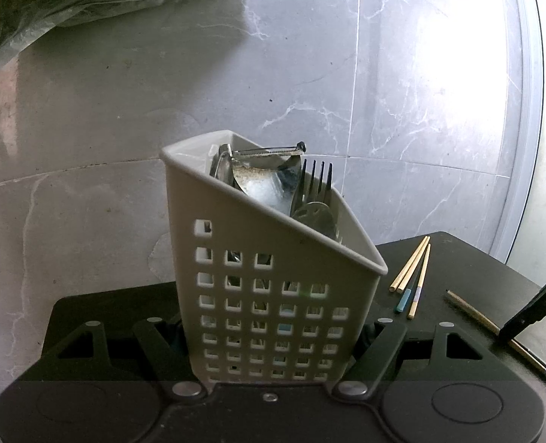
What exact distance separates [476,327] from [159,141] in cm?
46.3

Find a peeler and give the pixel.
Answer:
(267, 152)

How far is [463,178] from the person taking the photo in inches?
18.95

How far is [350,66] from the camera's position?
321 millimetres

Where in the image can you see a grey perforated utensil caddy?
(267, 281)

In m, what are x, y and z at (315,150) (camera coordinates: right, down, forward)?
(0.057, -0.093, 0.351)

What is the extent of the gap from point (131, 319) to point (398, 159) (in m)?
0.433

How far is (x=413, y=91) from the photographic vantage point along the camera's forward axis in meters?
0.363

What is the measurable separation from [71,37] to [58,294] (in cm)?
31.8

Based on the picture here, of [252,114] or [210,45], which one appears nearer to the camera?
[210,45]

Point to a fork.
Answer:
[311, 197]

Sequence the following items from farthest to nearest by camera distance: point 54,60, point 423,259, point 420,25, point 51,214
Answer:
point 423,259 > point 420,25 > point 51,214 > point 54,60

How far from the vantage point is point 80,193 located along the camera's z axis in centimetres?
25.8

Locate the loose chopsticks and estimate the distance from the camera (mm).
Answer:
(405,270), 409 mm

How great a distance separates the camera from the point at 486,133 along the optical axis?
0.446m

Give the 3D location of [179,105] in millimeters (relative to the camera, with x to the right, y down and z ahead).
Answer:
(-100, -128, 270)

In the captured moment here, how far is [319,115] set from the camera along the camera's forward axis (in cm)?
33.4

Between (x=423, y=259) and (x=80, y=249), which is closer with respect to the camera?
(x=80, y=249)

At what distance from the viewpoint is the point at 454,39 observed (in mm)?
343

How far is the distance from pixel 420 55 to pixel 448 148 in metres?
0.179

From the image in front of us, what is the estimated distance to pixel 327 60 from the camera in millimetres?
308
